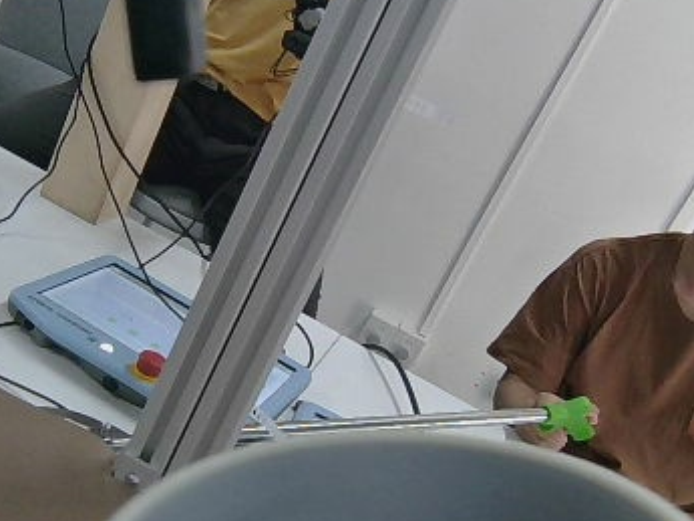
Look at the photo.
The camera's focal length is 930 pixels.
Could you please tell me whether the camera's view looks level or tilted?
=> The view looks noticeably tilted, with the wall lines and metal post running diagonally.
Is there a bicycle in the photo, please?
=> No, there isn't.
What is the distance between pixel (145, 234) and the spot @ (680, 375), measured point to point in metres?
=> ~0.88 m
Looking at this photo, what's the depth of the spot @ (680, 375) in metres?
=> ~1.52 m
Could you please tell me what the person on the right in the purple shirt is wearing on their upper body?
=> The person on the right is wearing a brown short-sleeved shirt, not a purple one.
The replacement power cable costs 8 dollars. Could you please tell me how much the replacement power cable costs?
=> The replacement power cable costs 8 dollars.
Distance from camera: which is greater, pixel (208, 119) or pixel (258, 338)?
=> pixel (208, 119)
